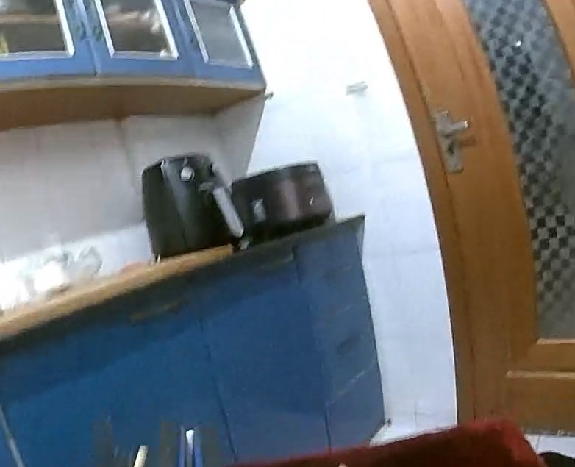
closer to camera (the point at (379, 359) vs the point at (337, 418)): the point at (337, 418)
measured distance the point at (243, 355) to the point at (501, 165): 0.94m
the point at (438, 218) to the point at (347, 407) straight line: 0.67m
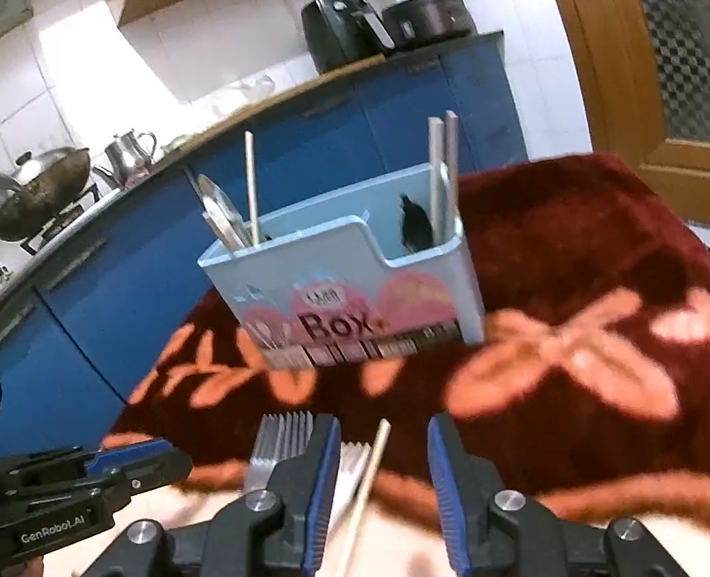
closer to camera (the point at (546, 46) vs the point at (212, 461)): the point at (212, 461)
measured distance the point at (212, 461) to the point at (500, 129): 1.46m
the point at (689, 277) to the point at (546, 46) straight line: 1.35m
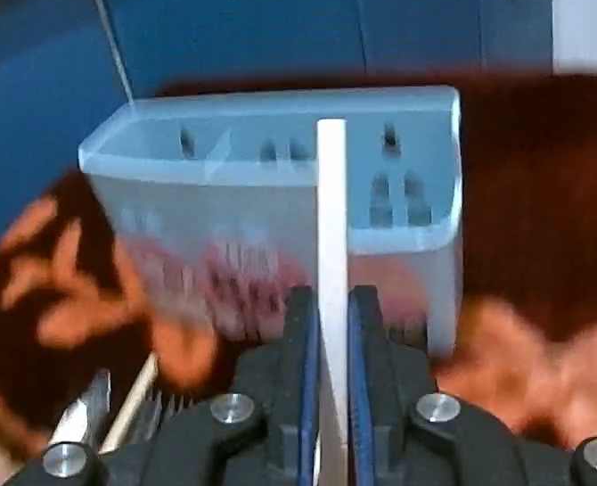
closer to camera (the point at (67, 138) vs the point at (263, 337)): the point at (263, 337)
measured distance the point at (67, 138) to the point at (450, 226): 0.68m
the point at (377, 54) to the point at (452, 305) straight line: 0.89m
